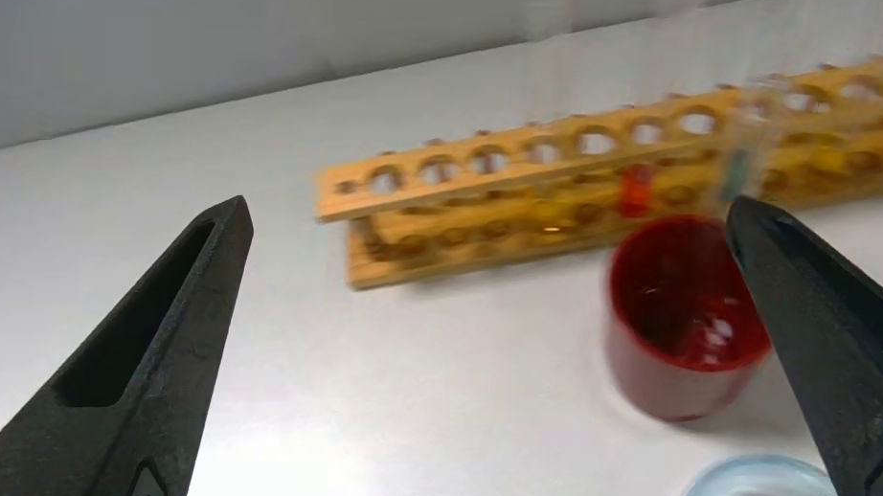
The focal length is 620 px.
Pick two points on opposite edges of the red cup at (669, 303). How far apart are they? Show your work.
True size ~ 9.9 cm
Edges: (639, 229), (714, 413)
Size in pixels = sqrt((714 - 639)**2 + (413 - 229)**2) = 199 px
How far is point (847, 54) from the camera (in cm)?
46.6
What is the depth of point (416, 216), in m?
0.426
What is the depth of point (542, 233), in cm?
40.3
